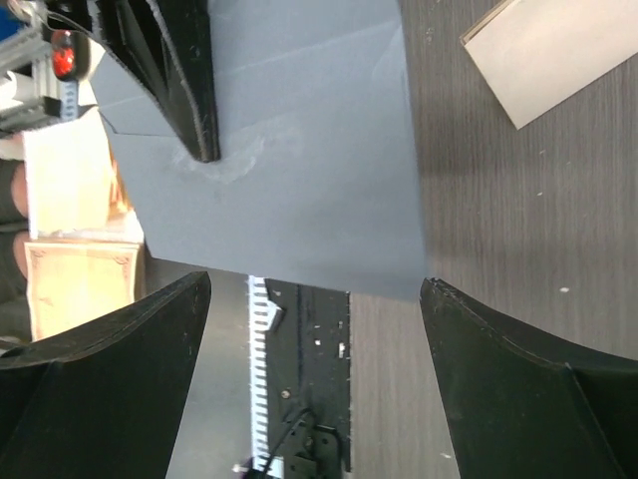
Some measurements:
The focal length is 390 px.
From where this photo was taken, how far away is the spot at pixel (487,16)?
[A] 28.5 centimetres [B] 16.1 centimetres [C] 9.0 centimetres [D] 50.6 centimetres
A
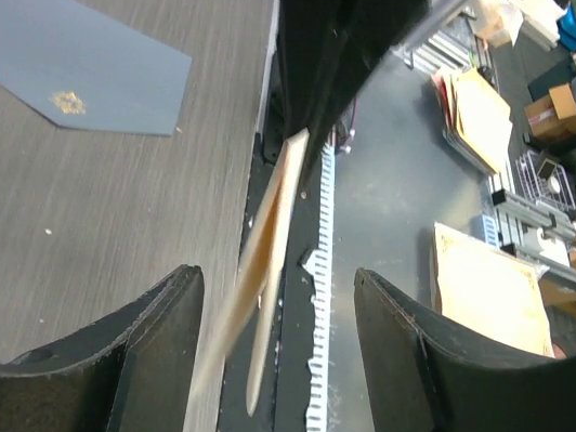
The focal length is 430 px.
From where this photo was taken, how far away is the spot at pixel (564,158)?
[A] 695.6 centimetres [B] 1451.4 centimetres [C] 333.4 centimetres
C
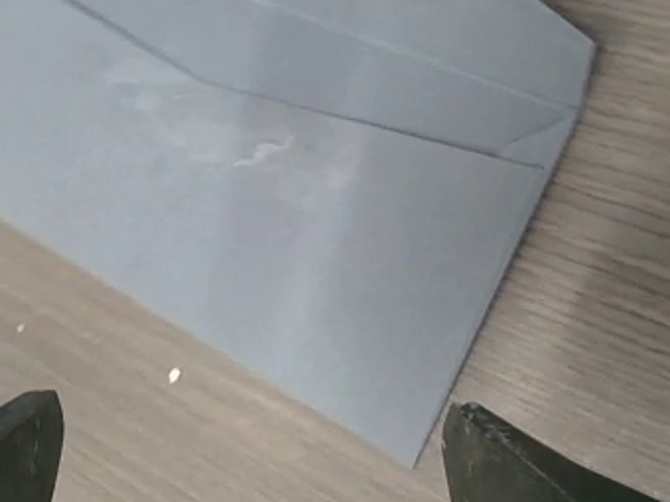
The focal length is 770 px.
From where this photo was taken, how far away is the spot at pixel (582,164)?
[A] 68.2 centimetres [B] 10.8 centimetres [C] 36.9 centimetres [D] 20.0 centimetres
D
